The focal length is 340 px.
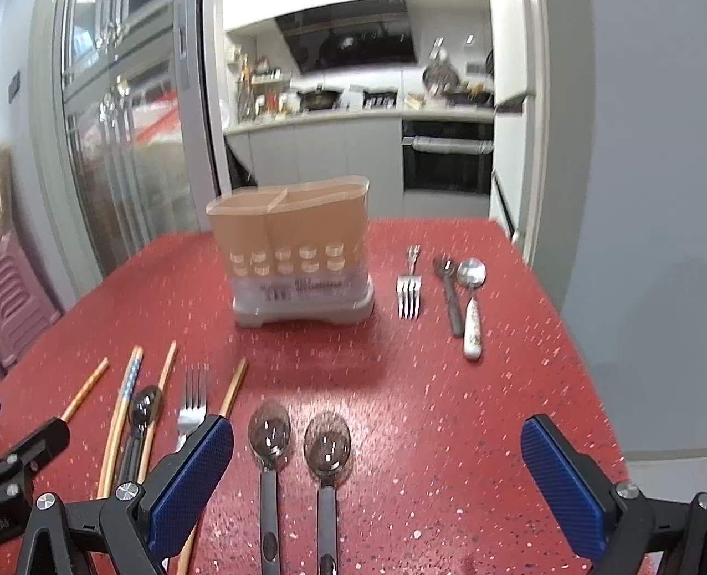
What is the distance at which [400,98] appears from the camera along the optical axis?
78.06 inches

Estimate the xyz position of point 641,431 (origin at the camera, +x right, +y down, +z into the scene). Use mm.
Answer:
(672, 318, 528)

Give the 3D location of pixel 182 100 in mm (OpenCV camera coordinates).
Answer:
(-373, -412, 589)

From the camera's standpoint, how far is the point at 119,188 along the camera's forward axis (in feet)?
2.559

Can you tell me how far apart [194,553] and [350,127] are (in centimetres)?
208.5

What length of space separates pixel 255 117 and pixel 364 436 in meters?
2.622

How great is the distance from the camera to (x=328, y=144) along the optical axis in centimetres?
199.5

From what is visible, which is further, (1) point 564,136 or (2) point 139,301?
(2) point 139,301

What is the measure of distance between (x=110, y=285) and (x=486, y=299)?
63.1 centimetres

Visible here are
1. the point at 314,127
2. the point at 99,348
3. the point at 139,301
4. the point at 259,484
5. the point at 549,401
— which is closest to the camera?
the point at 259,484

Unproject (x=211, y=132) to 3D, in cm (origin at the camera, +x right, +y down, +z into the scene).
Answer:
(-30.8, -34.1, 64.1)

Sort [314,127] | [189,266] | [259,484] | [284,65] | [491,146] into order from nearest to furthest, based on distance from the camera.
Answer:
[259,484] < [189,266] < [491,146] < [314,127] < [284,65]

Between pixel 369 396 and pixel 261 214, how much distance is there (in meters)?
0.183

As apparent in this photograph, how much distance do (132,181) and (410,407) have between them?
0.924m

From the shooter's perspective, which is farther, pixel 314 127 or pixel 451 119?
pixel 314 127

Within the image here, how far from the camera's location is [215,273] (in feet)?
1.649

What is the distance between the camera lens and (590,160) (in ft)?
1.222

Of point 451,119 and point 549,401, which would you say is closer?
point 549,401

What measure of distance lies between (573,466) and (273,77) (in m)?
2.814

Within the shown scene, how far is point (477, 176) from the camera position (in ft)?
5.907

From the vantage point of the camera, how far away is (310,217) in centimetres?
29.7

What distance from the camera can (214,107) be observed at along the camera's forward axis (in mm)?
630

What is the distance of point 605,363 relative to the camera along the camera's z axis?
19.71 inches
